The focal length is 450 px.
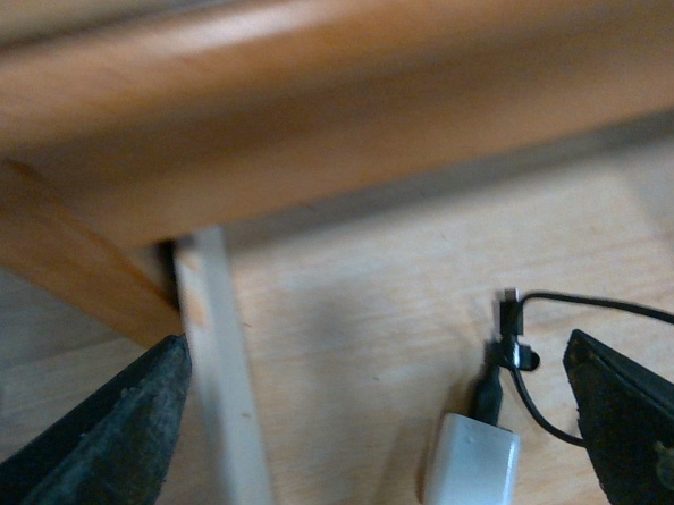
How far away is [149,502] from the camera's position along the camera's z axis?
85 mm

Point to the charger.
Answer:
(471, 476)

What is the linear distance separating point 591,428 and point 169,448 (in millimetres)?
85

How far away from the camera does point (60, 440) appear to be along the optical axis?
0.066 m

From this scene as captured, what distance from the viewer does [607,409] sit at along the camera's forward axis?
0.085m

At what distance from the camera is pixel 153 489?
8.6cm

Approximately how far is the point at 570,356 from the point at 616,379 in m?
0.016

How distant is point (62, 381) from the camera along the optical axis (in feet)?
2.040

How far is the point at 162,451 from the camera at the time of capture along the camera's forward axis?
0.291 ft

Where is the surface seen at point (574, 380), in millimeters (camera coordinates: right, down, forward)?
(51, 28, 97)

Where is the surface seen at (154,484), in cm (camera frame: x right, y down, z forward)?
(-3.6, 4.6, 8.7)

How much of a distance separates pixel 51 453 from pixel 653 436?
0.310 feet

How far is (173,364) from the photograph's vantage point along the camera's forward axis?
91 millimetres

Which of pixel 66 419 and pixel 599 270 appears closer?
pixel 66 419

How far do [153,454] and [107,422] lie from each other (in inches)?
0.76

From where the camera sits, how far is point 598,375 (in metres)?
0.088
